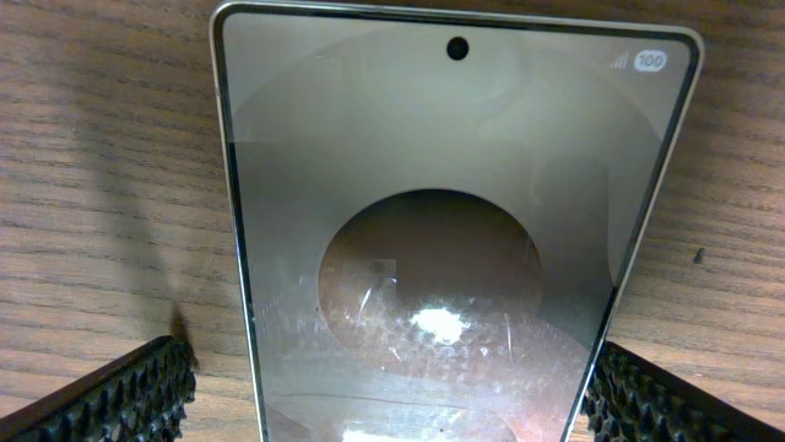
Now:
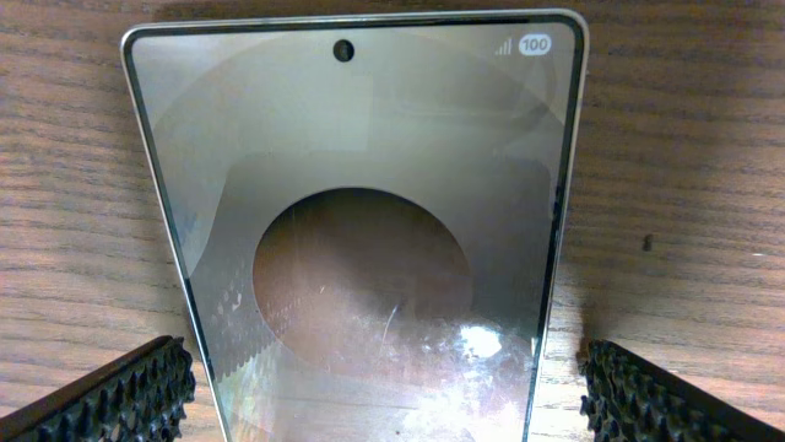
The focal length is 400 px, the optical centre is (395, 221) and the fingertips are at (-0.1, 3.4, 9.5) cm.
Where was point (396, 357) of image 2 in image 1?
[454, 358]
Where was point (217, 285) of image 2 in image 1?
[278, 279]
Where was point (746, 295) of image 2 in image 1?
[776, 308]
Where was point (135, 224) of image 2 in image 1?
[185, 210]
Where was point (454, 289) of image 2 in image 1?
[523, 294]
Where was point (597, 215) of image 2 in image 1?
[658, 227]
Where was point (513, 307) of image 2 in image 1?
[577, 313]
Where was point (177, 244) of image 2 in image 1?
[241, 235]
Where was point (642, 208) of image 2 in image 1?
[700, 223]
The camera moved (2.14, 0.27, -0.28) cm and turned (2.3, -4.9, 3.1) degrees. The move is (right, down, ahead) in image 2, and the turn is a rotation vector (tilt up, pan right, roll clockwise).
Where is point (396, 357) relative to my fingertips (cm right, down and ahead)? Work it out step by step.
In image 1: (454, 358)
Lens distortion: small
With the camera's turn undone = (454, 358) rotated by (-2.3, 4.9, -3.1) degrees = (499, 374)
Shift in x = 499 - 396 = 103 px
Pixels from centre = 499 - 395 = 104 px
Depth = (focal length * move right - pixels from centre * move ahead) / shift = (400 * 2.14 - 104 * (-0.28)) / 103 = (856 - (-29.12)) / 103 = 885.12 / 103 = 8.6 cm
Right of the camera = (x - centre x) * depth / focal length = (396 - 395) * 8.6 / 400 = 0.0 cm
Down from the camera = (y - centre y) * depth / focal length = (357 - 221) * 8.6 / 400 = 2.9 cm
Offset = (right, down, depth) - fingertips = (0.0, 2.9, 8.6) - (-0.1, 3.4, 9.5) = (0.1, -0.5, -0.9) cm
Would the fingertips close on that exact spot? yes
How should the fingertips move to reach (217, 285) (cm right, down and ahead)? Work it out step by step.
In image 1: (278, 279)
Lens distortion: small
With the camera's turn undone = (278, 279) rotated by (-2.3, 4.9, -3.1) degrees = (317, 299)
Shift in x = 317 - 217 = 100 px
Pixels from centre = 317 - 395 = -78 px
Depth = (focal length * move right - pixels from centre * move ahead) / shift = (400 * 2.14 - (-78) * (-0.28)) / 100 = (856 - 21.84) / 100 = 834.16 / 100 = 8.3 cm
Right of the camera = (x - centre x) * depth / focal length = (217 - 395) * 8.3 / 400 = -3.7 cm
Down from the camera = (y - centre y) * depth / focal length = (285 - 221) * 8.3 / 400 = 1.3 cm
Offset = (right, down, depth) - fingertips = (-3.7, 1.3, 8.3) - (-0.1, 3.4, 9.5) = (-3.6, -2.1, -1.2) cm
Would the fingertips close on that exact spot? no
